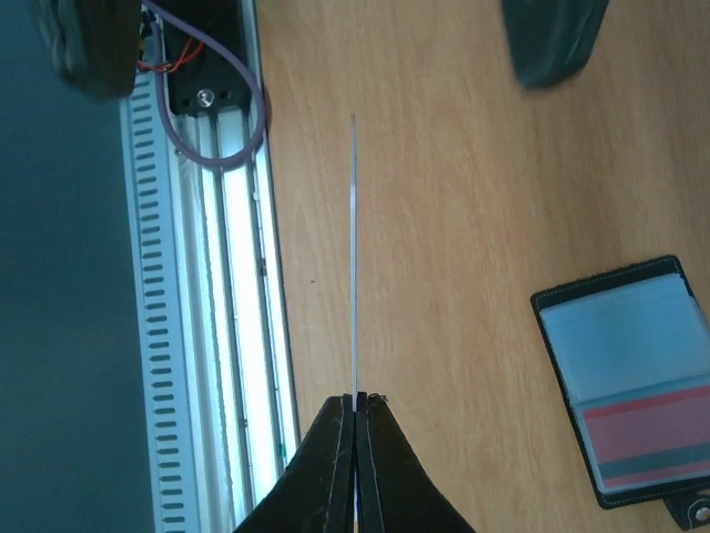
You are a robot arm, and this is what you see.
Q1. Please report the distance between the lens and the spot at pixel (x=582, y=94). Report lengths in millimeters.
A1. 327 millimeters

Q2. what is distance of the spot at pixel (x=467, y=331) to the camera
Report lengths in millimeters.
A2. 330 millimeters

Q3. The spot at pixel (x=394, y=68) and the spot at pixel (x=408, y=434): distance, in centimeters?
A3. 29 centimeters

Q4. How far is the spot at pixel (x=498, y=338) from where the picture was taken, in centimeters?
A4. 33 centimeters

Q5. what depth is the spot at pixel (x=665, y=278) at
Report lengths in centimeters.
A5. 30 centimeters

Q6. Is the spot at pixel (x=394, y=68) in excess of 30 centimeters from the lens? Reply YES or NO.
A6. YES

